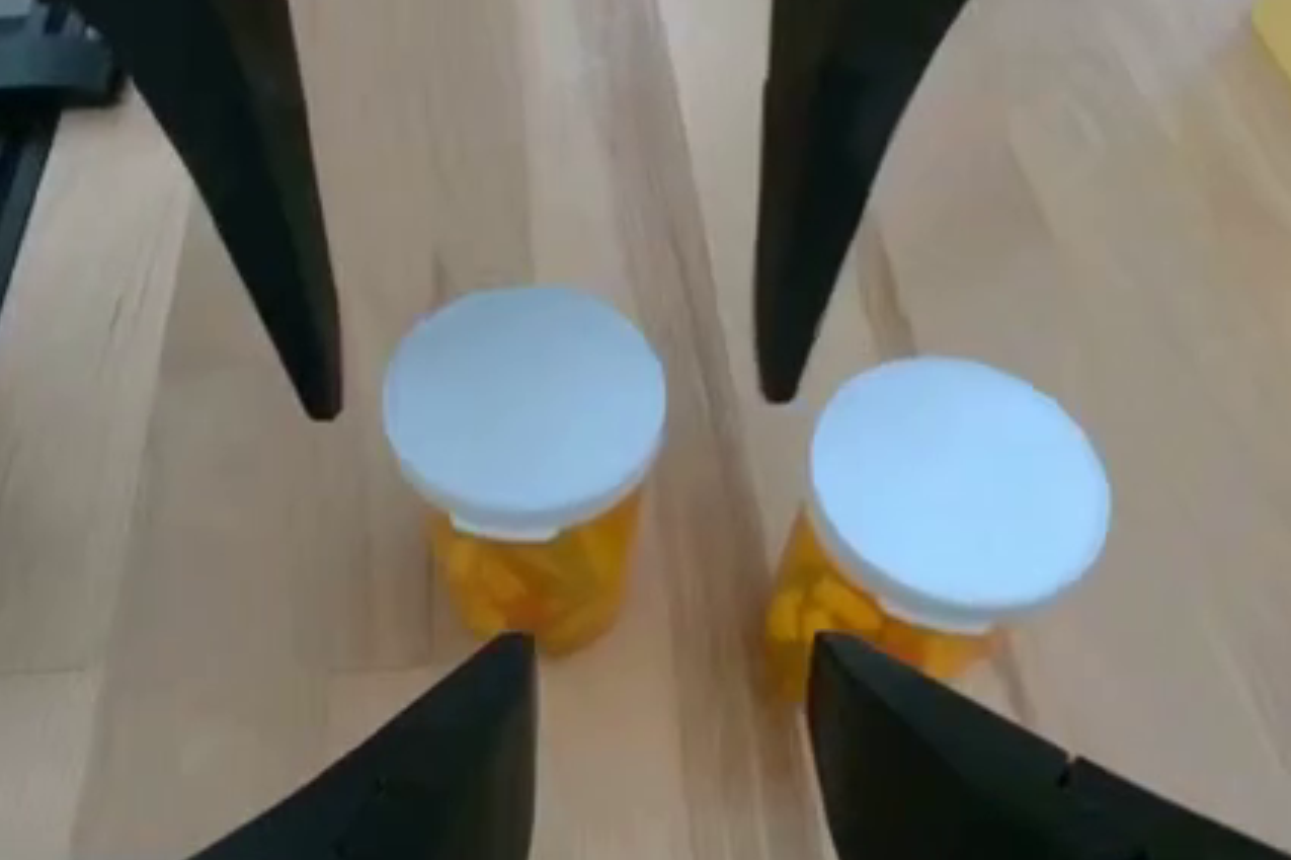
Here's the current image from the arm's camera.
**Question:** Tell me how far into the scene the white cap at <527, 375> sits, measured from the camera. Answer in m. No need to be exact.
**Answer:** Estimated at 0.16 meters.

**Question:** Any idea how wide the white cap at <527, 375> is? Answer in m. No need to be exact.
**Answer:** It measures about 0.04 meters.

